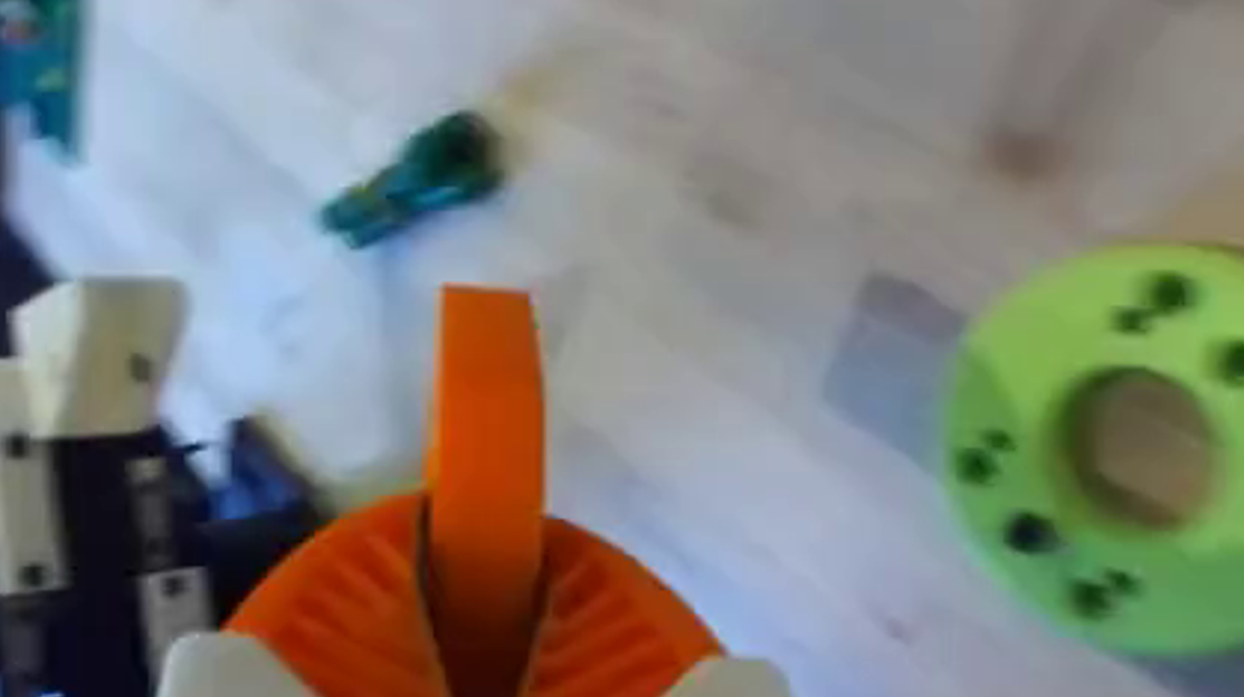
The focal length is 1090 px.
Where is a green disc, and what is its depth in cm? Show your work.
Location: (1200, 315)
Endpoints: (1171, 247), (1171, 653)
Size in the image = 653 - 247 = 406 px
Actual size ≈ 8.5 cm
Distance = focal length * actual size / size in the image = 1090 * 8.5 / 406 = 22.8 cm
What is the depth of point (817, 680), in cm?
33.0
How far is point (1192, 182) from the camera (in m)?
0.23
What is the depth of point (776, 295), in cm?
32.2
